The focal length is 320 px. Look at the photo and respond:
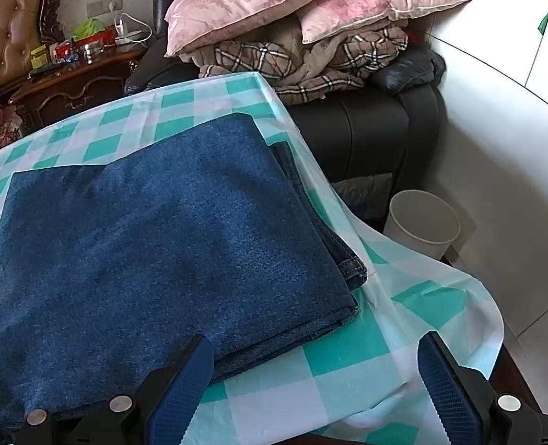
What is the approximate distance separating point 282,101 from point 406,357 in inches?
27.65

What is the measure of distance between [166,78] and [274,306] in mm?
690

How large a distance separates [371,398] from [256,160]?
200mm

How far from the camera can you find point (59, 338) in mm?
177

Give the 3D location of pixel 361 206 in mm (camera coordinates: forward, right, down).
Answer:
(983, 273, -54)

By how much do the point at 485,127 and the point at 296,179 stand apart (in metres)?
0.739

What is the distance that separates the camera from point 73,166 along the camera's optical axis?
1.004ft

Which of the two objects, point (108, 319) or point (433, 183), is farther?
point (433, 183)

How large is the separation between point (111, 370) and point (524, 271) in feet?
3.038

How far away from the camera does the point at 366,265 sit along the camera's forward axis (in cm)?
24.7

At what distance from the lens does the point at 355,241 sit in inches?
10.45

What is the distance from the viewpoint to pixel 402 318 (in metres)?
0.215

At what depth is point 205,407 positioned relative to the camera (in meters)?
0.174

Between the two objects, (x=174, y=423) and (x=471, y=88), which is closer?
(x=174, y=423)

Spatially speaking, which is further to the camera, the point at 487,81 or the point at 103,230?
the point at 487,81

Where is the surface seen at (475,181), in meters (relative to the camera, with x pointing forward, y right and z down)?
(0.811, 0.584, -0.136)

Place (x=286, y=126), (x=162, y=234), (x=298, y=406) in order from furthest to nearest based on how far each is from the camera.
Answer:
1. (x=286, y=126)
2. (x=162, y=234)
3. (x=298, y=406)

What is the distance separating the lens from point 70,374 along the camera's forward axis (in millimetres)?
156

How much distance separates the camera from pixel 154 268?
0.215m

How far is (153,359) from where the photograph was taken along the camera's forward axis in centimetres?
16.5

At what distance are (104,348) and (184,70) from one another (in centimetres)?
70.8

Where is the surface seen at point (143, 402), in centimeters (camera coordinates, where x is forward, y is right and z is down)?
(7.0, -3.6, 4.6)

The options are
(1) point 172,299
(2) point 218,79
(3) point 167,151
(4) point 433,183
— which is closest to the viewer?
(1) point 172,299
